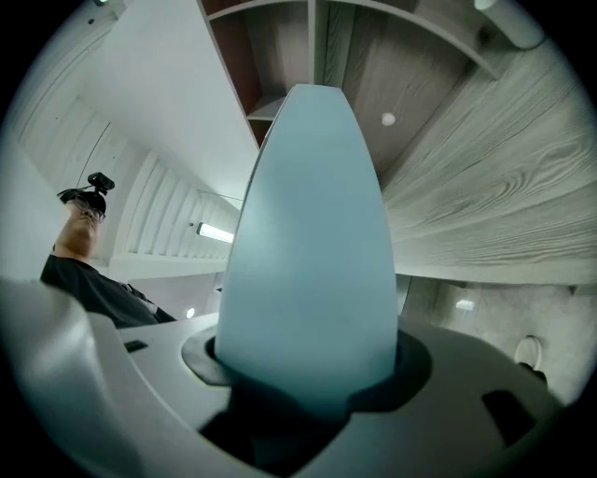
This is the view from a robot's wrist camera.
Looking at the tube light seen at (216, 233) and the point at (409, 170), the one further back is the tube light seen at (216, 233).
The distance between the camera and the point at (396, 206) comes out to 0.424 metres.
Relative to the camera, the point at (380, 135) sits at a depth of 0.406 metres.
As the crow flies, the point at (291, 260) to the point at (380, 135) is 0.594 metres.
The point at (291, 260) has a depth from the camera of 0.063 metres.
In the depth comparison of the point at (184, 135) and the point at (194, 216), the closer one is the point at (184, 135).
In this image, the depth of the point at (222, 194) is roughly 1.825 metres.
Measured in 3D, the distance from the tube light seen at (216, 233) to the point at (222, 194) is 0.674 metres.
